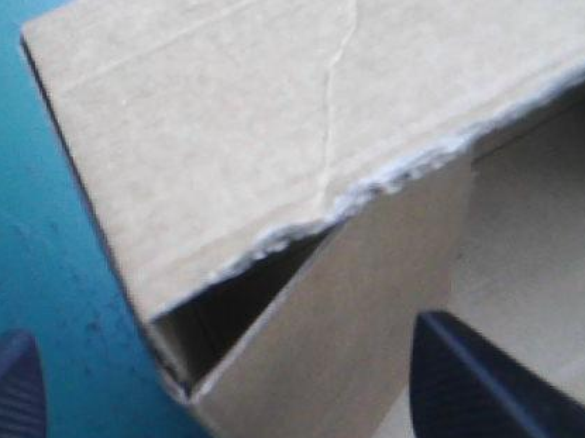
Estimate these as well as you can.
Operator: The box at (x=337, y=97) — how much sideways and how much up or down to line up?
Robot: 0.9 inches to the right; 1.6 inches up
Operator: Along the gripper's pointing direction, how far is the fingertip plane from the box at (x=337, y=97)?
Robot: 1.2 inches
